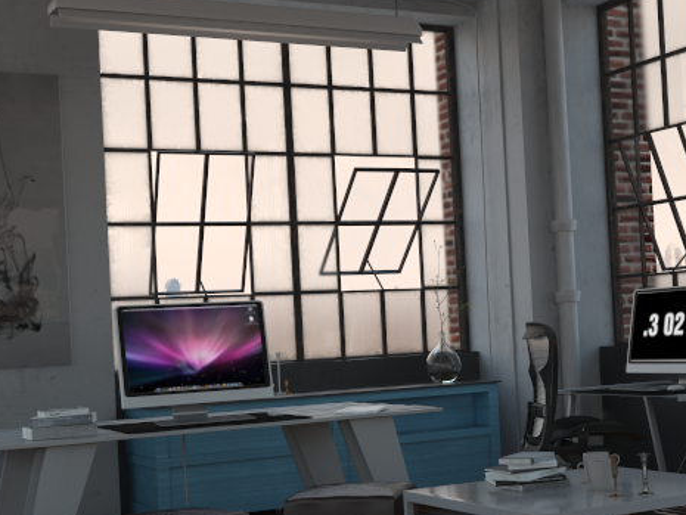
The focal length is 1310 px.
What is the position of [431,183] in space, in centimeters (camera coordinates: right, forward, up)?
(59, 875, 49)

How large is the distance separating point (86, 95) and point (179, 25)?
1.60 metres

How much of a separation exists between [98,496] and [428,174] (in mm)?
2937

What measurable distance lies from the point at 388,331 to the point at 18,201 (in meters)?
2.58

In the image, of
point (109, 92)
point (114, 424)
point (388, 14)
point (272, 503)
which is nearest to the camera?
point (114, 424)

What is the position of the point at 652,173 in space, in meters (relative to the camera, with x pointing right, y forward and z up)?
(1.95, 8.10, 0.53)

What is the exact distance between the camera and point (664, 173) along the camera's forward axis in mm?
7996

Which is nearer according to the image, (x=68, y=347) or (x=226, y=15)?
(x=226, y=15)

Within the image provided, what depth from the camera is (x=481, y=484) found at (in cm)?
513

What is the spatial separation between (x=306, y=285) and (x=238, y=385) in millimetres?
2381

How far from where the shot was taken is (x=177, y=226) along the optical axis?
8.26 metres

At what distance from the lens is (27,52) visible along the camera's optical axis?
301 inches

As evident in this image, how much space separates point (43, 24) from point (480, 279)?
10.6ft

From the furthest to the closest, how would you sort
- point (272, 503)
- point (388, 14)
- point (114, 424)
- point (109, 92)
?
point (388, 14), point (109, 92), point (272, 503), point (114, 424)

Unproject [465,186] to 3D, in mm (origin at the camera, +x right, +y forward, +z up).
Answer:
(849, 9041, 491)

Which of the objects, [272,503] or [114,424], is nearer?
[114,424]

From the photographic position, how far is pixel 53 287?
7.58m

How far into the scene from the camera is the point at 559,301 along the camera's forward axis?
8.28 m

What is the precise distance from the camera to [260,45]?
858 centimetres

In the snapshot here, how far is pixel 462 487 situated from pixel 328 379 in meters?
3.40

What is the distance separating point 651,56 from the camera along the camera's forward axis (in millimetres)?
8197

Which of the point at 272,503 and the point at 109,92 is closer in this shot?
the point at 272,503

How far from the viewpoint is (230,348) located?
20.6ft
